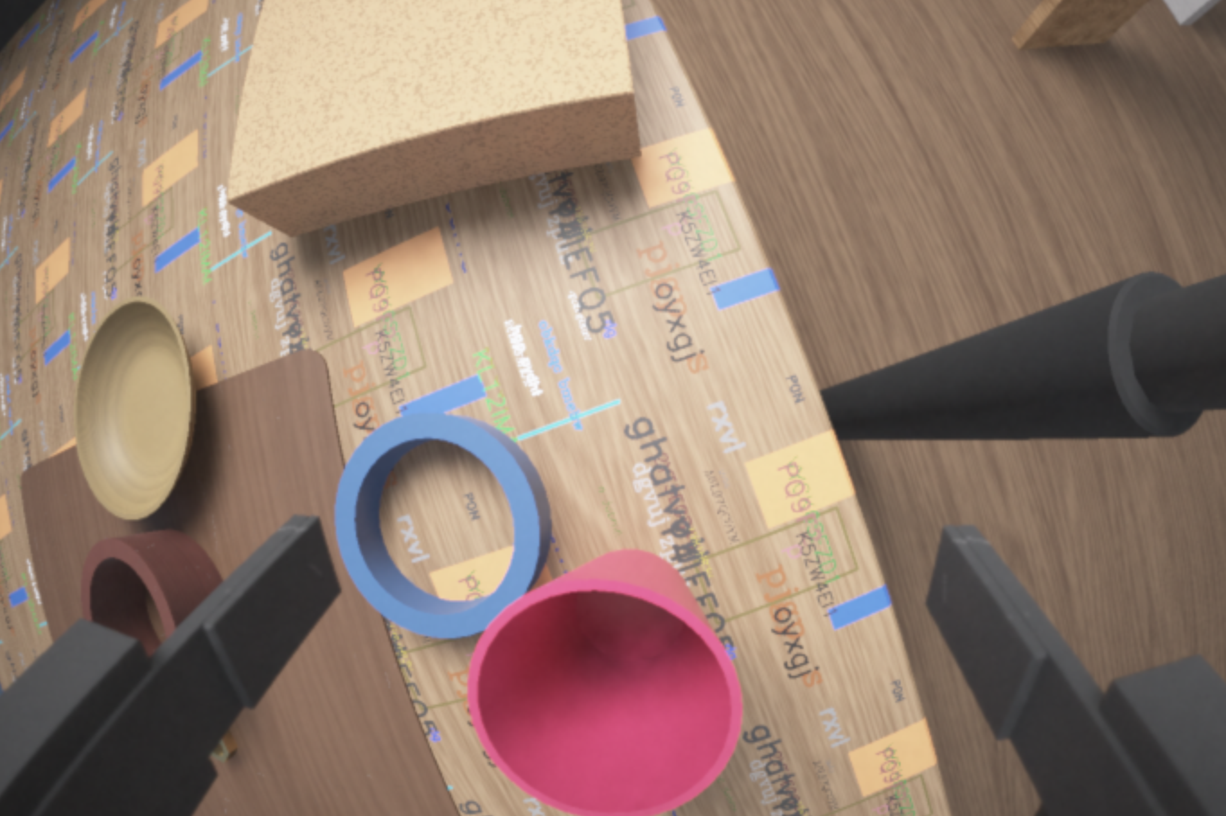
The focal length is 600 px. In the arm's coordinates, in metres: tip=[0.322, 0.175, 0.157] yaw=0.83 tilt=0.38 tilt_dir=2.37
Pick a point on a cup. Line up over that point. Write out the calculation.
Cup: at (606, 691)
Where the gripper would land: (659, 483)
Offset right in the picture ≈ -0.020 m
Offset up in the picture ≈ -0.083 m
Picture right, in the arm's axes = (cos(yaw), sin(yaw)) = (cos(0.83), sin(0.83)) = (0.675, 0.738)
Picture up, in the arm's axes = (-sin(yaw), cos(yaw)) = (-0.738, 0.675)
Move = offset right × picture right + offset up × picture up = -0.020 × (0.675, 0.738) + (-0.083) × (-0.738, 0.675) = (0.048, -0.071) m
Target = tip + move = (0.322, 0.175) + (0.048, -0.071) = (0.370, 0.104) m
Distance to move = √(0.048² + (-0.071)²) = 0.086 m
Lined up to begin with (within 0.02 m)? 0.086 ≥ 0.02, so no
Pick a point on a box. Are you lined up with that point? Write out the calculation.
Box: at (426, 88)
Where the gripper would land: (659, 483)
Offset right in the picture ≈ -0.098 m
Offset up in the picture ≈ 0.161 m
Picture right, in the arm's axes = (cos(yaw), sin(yaw)) = (cos(0.83), sin(0.83)) = (0.675, 0.738)
Picture up, in the arm's axes = (-sin(yaw), cos(yaw)) = (-0.738, 0.675)
Move = offset right × picture right + offset up × picture up = -0.098 × (0.675, 0.738) + 0.161 × (-0.738, 0.675) = (-0.185, 0.036) m
Target = tip + move = (0.322, 0.175) + (-0.185, 0.036) = (0.137, 0.211) m
Distance to move = √((-0.185)² + 0.036²) = 0.188 m
Lined up (within 0.02 m)? 0.188 ≥ 0.02, so no
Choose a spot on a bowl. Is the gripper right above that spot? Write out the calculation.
Bowl: at (133, 407)
Where the gripper would land: (659, 483)
Offset right in the picture ≈ -0.321 m
Offset up in the picture ≈ 0.031 m
Picture right, in the arm's axes = (cos(yaw), sin(yaw)) = (cos(0.83), sin(0.83)) = (0.675, 0.738)
Picture up, in the arm's axes = (-sin(yaw), cos(yaw)) = (-0.738, 0.675)
Move = offset right × picture right + offset up × picture up = -0.321 × (0.675, 0.738) + 0.031 × (-0.738, 0.675) = (-0.240, -0.216) m
Target = tip + move = (0.322, 0.175) + (-0.240, -0.216) = (0.082, -0.041) m
Distance to move = √((-0.240)² + (-0.216)²) = 0.323 m
Lined up (within 0.02 m)? 0.323 ≥ 0.02, so no
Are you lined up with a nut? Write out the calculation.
Nut: at (225, 748)
Where the gripper would land: (659, 483)
Offset right in the picture ≈ -0.257 m
Offset up in the picture ≈ -0.168 m
Picture right, in the arm's axes = (cos(yaw), sin(yaw)) = (cos(0.83), sin(0.83)) = (0.675, 0.738)
Picture up, in the arm's axes = (-sin(yaw), cos(yaw)) = (-0.738, 0.675)
Move = offset right × picture right + offset up × picture up = -0.257 × (0.675, 0.738) + (-0.168) × (-0.738, 0.675) = (-0.049, -0.303) m
Target = tip + move = (0.322, 0.175) + (-0.049, -0.303) = (0.273, -0.128) m
Distance to move = √((-0.049)² + (-0.303)²) = 0.307 m
Lined up (within 0.02 m)? 0.307 ≥ 0.02, so no
